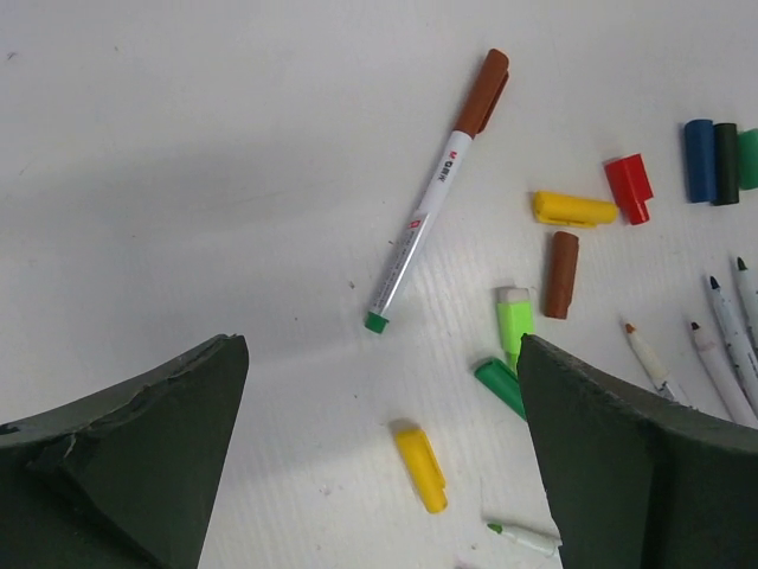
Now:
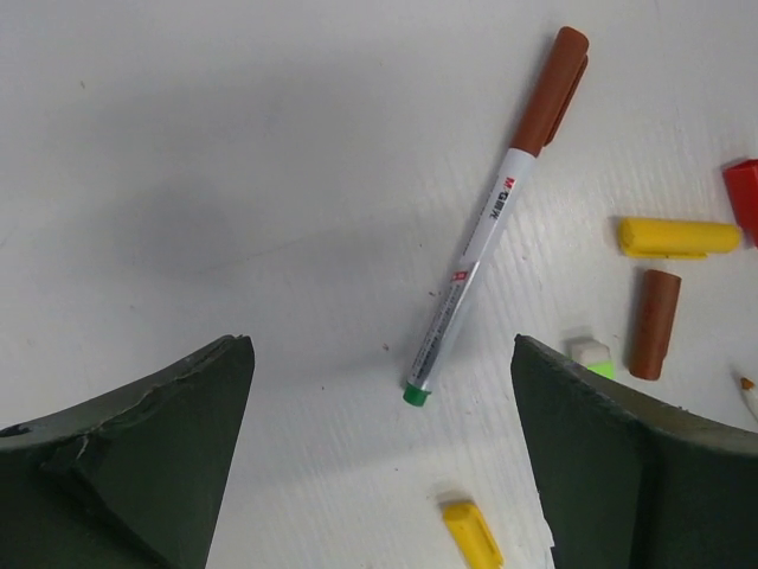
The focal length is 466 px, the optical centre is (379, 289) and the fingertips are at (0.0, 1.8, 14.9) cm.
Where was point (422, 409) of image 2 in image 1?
[380, 336]
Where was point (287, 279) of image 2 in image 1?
[273, 221]
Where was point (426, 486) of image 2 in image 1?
[381, 413]
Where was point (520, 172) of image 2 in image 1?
[461, 148]
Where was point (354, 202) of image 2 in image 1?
[333, 162]
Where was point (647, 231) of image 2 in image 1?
[553, 200]
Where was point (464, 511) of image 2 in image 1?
[413, 434]
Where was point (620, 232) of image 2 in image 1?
[533, 203]
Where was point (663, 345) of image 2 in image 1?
[569, 291]
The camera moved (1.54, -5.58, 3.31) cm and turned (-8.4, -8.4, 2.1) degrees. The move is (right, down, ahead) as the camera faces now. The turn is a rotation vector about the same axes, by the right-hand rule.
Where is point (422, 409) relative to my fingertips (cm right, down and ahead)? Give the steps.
Same point in image 1: (380, 336)
Lens distortion: small
With the camera's turn undone = (380, 336) rotated by (8.4, 8.4, -2.1) degrees = (449, 266)
Parallax in y = 266 - 409 = -143 px
Pixels from centre = 266 - 289 = -23 px
Depth = (focal length * move down - pixels from centre * move ahead) / parallax = (466 * (-5.58) - (-23) * 3.31) / (-143) = (-2600.28 - (-76.13)) / (-143) = -2524.15 / (-143) = 17.7 cm
Right of the camera = (x - centre x) * depth / focal length = (422 - 379) * 17.7 / 466 = 1.6 cm
Down from the camera = (y - centre y) * depth / focal length = (409 - 289) * 17.7 / 466 = 4.6 cm
Offset = (right, down, depth) - fingertips = (1.6, 4.6, 17.7) - (0.0, 1.8, 14.9) = (1.6, 2.8, 2.8) cm
Between the fingers? no
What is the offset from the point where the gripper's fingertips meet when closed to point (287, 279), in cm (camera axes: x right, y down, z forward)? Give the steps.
Same point in image 1: (273, 221)
Lens distortion: small
With the camera's turn undone = (273, 221) rotated by (8.4, 8.4, -2.1) degrees = (337, 154)
Parallax in y = 154 - 279 = -125 px
Pixels from centre = 154 - 289 = -135 px
Depth = (focal length * move down - pixels from centre * move ahead) / parallax = (466 * (-5.58) - (-135) * 3.31) / (-125) = (-2600.28 - (-446.85)) / (-125) = -2153.43 / (-125) = 17.2 cm
Right of the camera = (x - centre x) * depth / focal length = (287 - 379) * 17.2 / 466 = -3.4 cm
Down from the camera = (y - centre y) * depth / focal length = (279 - 289) * 17.2 / 466 = -0.4 cm
Offset = (right, down, depth) - fingertips = (-3.4, -0.4, 17.2) - (0.0, 1.8, 14.9) = (-3.4, -2.2, 2.3) cm
Between the fingers? no
